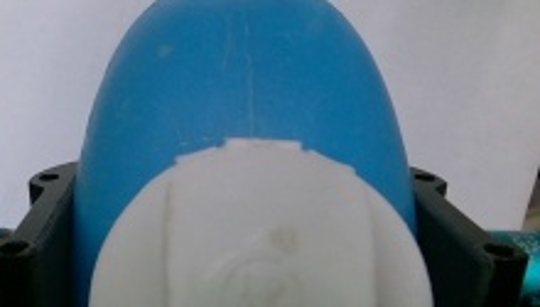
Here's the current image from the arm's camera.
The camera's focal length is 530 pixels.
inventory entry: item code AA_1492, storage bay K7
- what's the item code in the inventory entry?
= the item code is AA_1492.
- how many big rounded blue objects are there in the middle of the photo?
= there's one.
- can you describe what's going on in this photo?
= a rounded blue object with a white cap-like part at the front fills most of the view, with black gripper parts on either side of it. the background is plain and whitish, and a bit of something teal shows at the right edge.
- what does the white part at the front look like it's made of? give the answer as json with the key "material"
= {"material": "plastic"}
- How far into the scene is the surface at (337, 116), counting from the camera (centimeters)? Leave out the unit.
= 8.0
